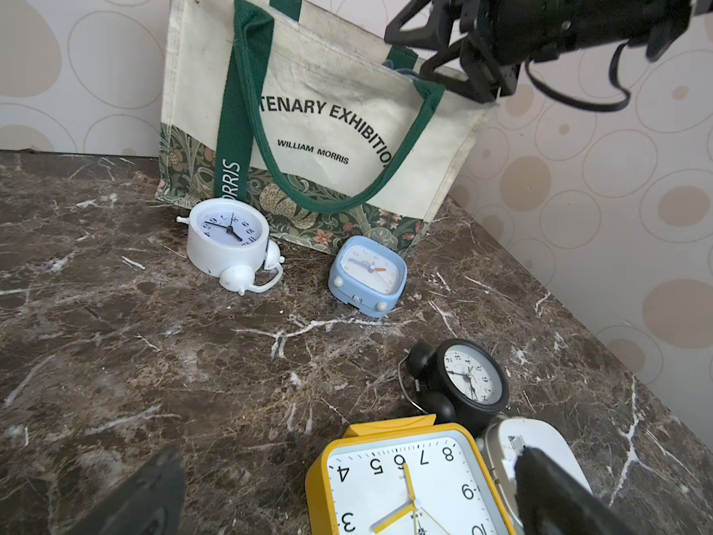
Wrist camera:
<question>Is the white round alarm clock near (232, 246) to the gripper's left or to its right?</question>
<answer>From the hand's current position, the white round alarm clock near (232, 246) is to the left.</answer>
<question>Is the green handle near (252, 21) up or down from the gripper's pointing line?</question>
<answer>For pointing at the green handle near (252, 21), the required vertical shift in the gripper's own frame is up.</answer>
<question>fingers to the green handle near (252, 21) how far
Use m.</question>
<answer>The gap between the jaw tips and the green handle near (252, 21) is about 0.329 m.</answer>
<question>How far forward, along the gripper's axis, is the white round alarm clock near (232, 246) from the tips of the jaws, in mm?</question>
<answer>The fingertips would draw level with the white round alarm clock near (232, 246) after a forward move of 267 mm.</answer>
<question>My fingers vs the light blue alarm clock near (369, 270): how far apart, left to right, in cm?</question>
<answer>The side offset from the fingertips to the light blue alarm clock near (369, 270) works out to 2.5 cm right.</answer>
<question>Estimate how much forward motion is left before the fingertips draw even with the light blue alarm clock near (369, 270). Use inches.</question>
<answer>The approach-axis offset between the TCP and the light blue alarm clock near (369, 270) is 12.6 in.</answer>
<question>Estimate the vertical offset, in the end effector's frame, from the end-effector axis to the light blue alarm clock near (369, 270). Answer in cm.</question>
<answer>The up/down move of the end effector in its own frame that lines it up with the light blue alarm clock near (369, 270) is 9.7 cm down.</answer>
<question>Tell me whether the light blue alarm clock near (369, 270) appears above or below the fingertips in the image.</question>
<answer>In the image, the light blue alarm clock near (369, 270) is above the fingertips.</answer>
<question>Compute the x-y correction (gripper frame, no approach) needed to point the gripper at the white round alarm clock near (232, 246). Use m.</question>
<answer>The sideways and vertical offset from the gripper's axis to the white round alarm clock near (232, 246) is 0.124 m left and 0.045 m down.</answer>
